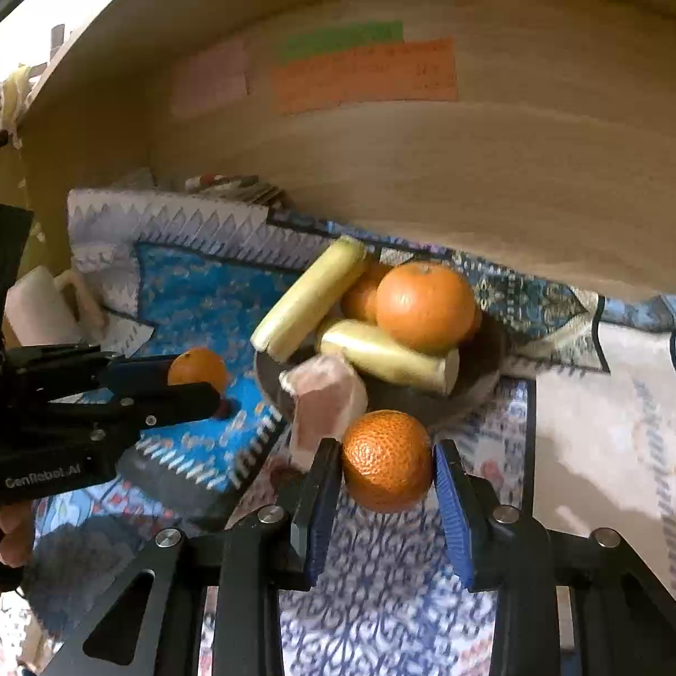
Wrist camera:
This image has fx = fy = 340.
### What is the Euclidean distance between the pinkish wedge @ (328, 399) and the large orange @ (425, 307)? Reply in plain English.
About 0.078 m.

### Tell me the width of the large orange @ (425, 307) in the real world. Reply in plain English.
Somewhere near 0.066 m.

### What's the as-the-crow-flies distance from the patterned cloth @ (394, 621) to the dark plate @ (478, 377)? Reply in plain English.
It's about 0.169 m.

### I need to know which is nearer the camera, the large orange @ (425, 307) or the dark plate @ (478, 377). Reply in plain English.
The large orange, it seems.

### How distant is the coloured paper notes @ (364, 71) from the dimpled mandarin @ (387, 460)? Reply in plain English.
I'd say 0.342 m.

